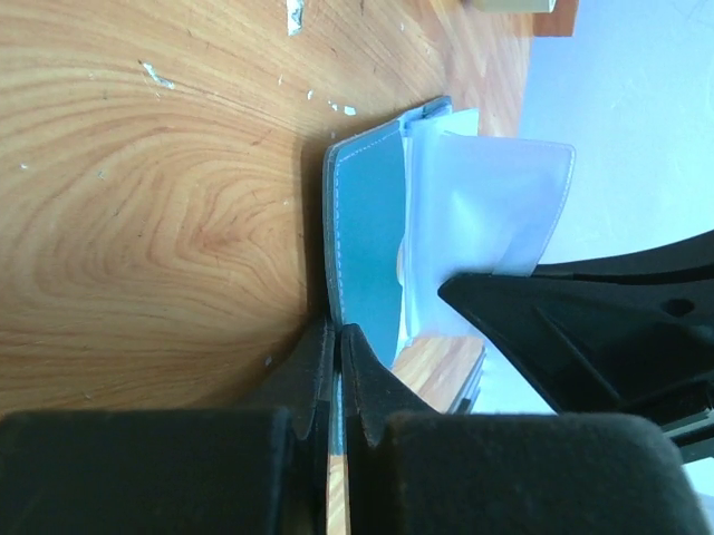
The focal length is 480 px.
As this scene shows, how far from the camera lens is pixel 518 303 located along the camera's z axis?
18.5 centimetres

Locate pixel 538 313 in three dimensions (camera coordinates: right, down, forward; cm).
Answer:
(6.8, 1.8, 18.4)

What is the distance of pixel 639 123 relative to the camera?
0.696 meters

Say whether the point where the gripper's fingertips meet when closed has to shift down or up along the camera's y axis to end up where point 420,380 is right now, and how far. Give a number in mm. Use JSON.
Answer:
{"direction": "down", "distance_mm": 55}

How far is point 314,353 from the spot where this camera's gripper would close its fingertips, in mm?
37

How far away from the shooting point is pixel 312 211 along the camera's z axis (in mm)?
136

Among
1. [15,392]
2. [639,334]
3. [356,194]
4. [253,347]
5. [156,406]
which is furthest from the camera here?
[639,334]

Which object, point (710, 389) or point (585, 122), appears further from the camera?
point (585, 122)

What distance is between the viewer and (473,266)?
190mm

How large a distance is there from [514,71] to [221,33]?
516 mm

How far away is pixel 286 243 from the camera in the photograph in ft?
0.409

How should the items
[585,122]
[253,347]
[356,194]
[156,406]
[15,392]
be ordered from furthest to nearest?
[585,122] → [356,194] → [253,347] → [156,406] → [15,392]

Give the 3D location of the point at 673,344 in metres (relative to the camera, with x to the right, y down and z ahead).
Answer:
(0.108, 0.027, 0.167)

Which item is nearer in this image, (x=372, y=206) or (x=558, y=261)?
(x=372, y=206)

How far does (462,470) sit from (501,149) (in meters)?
0.161

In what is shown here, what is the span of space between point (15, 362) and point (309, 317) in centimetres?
8.9

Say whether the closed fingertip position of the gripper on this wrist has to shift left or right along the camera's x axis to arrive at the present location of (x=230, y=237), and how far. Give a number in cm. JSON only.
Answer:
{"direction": "left", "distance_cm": 2.2}

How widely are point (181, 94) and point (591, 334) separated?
160mm

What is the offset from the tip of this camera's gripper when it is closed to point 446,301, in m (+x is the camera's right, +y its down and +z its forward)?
(0.042, -0.006, 0.047)

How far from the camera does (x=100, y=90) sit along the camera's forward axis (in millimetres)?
68

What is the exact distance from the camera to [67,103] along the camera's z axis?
64 mm

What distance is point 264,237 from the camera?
11.5cm

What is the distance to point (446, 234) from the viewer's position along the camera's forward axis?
0.187 metres

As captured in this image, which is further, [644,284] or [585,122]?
[585,122]

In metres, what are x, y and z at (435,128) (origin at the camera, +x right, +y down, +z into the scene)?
(0.031, -0.054, 0.189)

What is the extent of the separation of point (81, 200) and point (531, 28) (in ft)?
2.249

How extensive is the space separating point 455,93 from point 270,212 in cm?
19.8
